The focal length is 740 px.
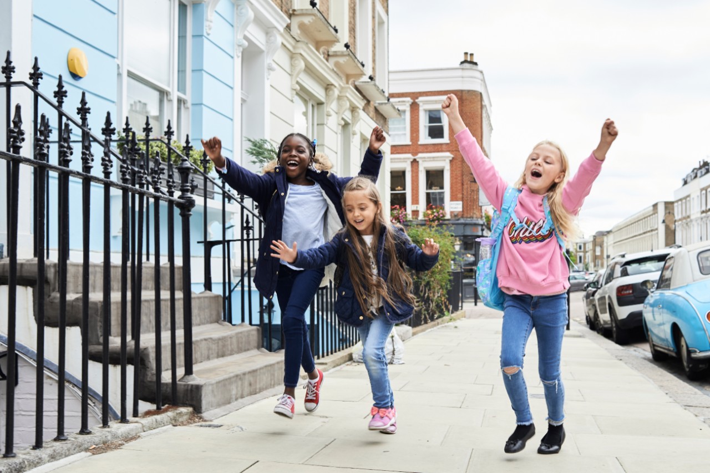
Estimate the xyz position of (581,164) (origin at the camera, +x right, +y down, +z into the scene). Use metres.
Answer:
(1.15, -0.37, 3.78)

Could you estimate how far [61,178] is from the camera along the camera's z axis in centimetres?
364

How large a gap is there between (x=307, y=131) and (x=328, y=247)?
10131mm

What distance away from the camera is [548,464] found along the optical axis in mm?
3625

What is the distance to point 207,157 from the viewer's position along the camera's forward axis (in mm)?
7594

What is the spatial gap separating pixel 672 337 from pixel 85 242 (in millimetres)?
6746

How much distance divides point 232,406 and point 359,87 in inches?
510

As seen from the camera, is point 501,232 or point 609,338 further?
point 609,338

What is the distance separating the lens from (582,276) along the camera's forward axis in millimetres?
51844

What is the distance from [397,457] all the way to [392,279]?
0.97m

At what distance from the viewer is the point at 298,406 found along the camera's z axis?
17.4 ft

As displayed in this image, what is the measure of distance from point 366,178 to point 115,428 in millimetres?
1959

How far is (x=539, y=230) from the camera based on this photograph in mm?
3832

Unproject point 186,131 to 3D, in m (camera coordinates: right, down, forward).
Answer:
(-2.02, -1.26, 8.88)

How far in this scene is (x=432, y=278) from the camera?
48.6 feet

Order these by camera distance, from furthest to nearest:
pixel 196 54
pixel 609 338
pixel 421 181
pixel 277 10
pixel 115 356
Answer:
1. pixel 421 181
2. pixel 609 338
3. pixel 277 10
4. pixel 196 54
5. pixel 115 356

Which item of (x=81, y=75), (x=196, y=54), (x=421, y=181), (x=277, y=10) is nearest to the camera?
(x=81, y=75)

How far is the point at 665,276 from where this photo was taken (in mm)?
9031

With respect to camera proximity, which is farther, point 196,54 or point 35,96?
point 196,54

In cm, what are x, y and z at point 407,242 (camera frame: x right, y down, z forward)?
(31, 4, 427)

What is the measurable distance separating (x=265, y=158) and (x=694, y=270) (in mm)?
5106

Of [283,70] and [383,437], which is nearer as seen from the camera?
[383,437]

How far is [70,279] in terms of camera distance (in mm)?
5000
